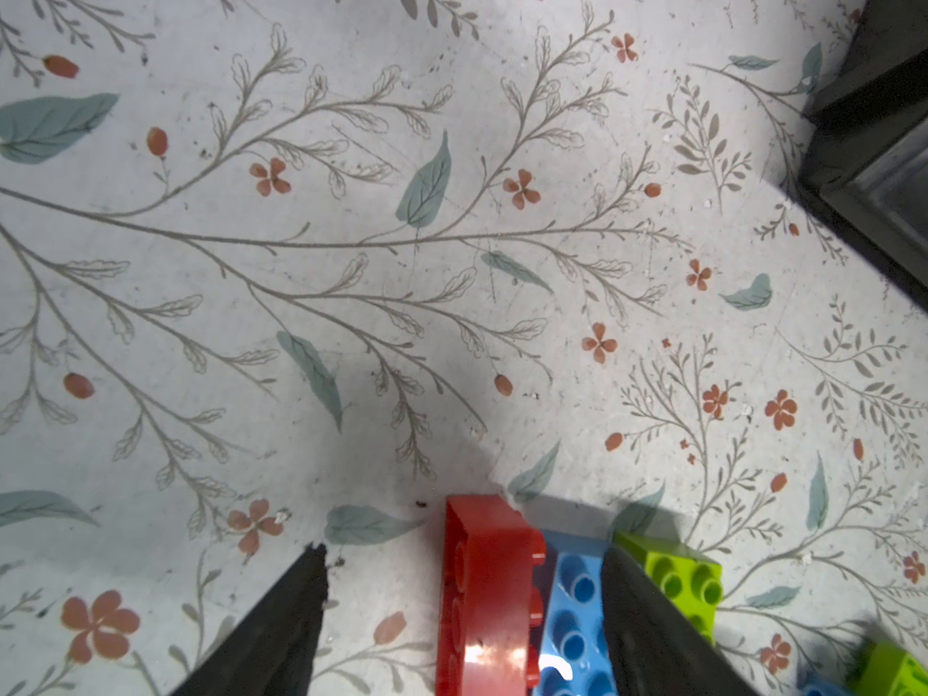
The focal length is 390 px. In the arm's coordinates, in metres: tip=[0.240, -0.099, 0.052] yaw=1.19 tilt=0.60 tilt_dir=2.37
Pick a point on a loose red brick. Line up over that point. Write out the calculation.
Loose red brick: at (489, 604)
Spot straight below the gripper: (443, 536)
Offset right in the image ≈ 0.010 m
Offset up in the image ≈ -0.013 m
Image right, in the arm's axes = (cos(yaw), sin(yaw)) = (cos(1.19), sin(1.19)) = (0.372, 0.928)
Image up, in the arm's axes = (-sin(yaw), cos(yaw)) = (-0.928, 0.372)
Move = offset right * image right + offset up * image up = 0.010 * (0.372, 0.928) + (-0.013) * (-0.928, 0.372) = (0.016, 0.004) m
Goal = tip + move = (0.240, -0.099) + (0.016, 0.004) = (0.256, -0.095) m
Length of the move = sqrt(0.016^2 + 0.004^2) = 0.016 m
Lined up before the move (within 0.02 m)? 0.016 < 0.02, so yes
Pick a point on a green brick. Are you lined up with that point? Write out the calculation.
Green brick: at (687, 579)
Spot straight below the gripper: (443, 536)
Offset right in the image ≈ 0.084 m
Offset up in the image ≈ -0.022 m
Image right, in the arm's axes = (cos(yaw), sin(yaw)) = (cos(1.19), sin(1.19)) = (0.372, 0.928)
Image up, in the arm's axes = (-sin(yaw), cos(yaw)) = (-0.928, 0.372)
Move = offset right * image right + offset up * image up = 0.084 * (0.372, 0.928) + (-0.022) * (-0.928, 0.372) = (0.052, 0.070) m
Goal = tip + move = (0.240, -0.099) + (0.052, 0.070) = (0.292, -0.029) m
Length of the move = sqrt(0.052^2 + 0.070^2) = 0.087 m
Lined up (within 0.02 m)? 0.087 >= 0.02, so no
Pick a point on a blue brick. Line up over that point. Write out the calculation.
Blue brick: at (573, 608)
Spot straight below the gripper: (443, 536)
Offset right in the image ≈ 0.041 m
Offset up in the image ≈ -0.024 m
Image right, in the arm's axes = (cos(yaw), sin(yaw)) = (cos(1.19), sin(1.19)) = (0.372, 0.928)
Image up, in the arm's axes = (-sin(yaw), cos(yaw)) = (-0.928, 0.372)
Move = offset right * image right + offset up * image up = 0.041 * (0.372, 0.928) + (-0.024) * (-0.928, 0.372) = (0.038, 0.029) m
Goal = tip + move = (0.240, -0.099) + (0.038, 0.029) = (0.278, -0.070) m
Length of the move = sqrt(0.038^2 + 0.029^2) = 0.048 m
Lined up before the move (within 0.02 m)? 0.048 >= 0.02, so no
